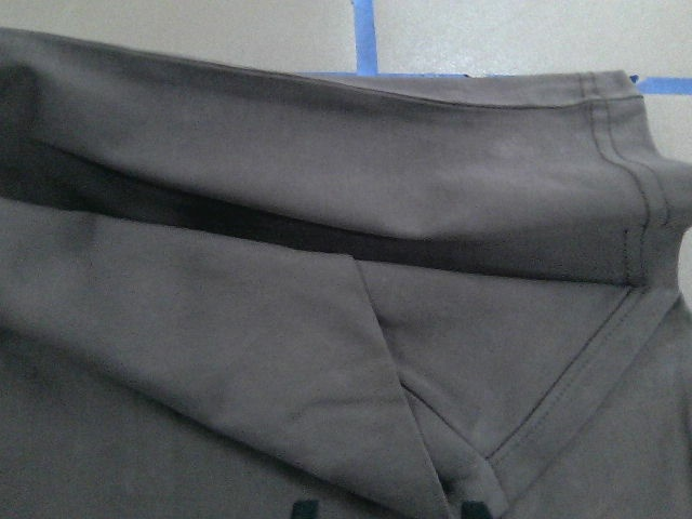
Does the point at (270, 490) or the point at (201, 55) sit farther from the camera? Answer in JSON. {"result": "point at (201, 55)"}
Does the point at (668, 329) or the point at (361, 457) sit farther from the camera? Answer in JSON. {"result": "point at (668, 329)"}
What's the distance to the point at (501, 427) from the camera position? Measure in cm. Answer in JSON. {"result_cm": 18.2}
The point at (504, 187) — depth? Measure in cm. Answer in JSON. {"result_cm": 18.9}
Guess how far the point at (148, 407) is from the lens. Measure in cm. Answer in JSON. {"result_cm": 17.8}
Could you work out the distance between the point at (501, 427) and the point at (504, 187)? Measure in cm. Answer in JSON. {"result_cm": 8.9}
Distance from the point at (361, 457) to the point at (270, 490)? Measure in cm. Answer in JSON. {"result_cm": 3.3}
